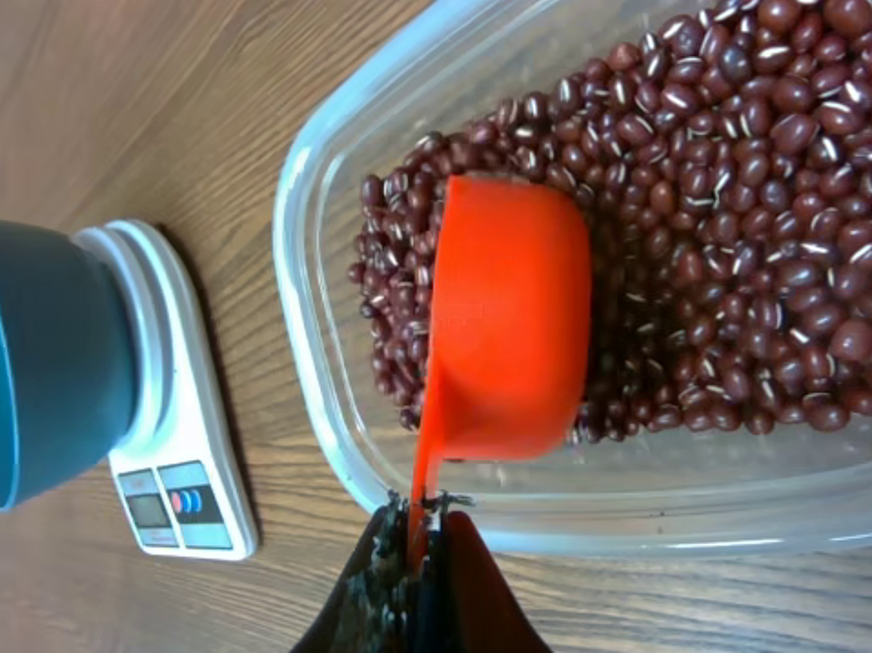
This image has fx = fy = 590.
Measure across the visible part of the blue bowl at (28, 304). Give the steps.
True span ≈ 13.7 cm
Opposite edges: (17, 225), (57, 484)
Span in the image = √((57 - 17)² + (484 - 225)²) = 262 px
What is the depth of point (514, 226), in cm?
11.9
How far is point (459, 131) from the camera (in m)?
0.156
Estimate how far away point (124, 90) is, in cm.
39.6
